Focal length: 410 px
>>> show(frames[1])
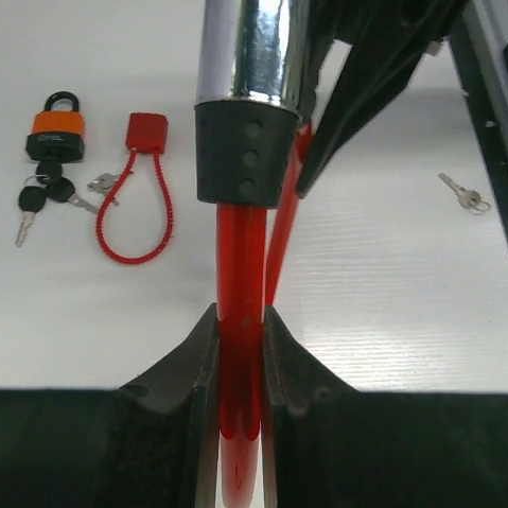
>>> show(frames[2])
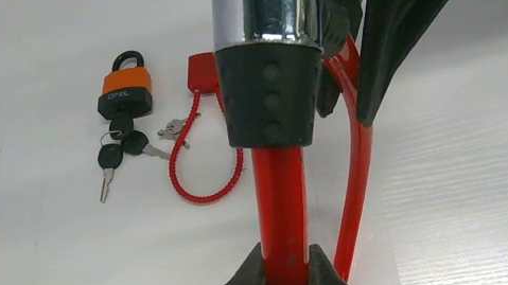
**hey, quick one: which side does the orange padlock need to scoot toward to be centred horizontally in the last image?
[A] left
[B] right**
B

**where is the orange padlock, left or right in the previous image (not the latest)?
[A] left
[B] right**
A

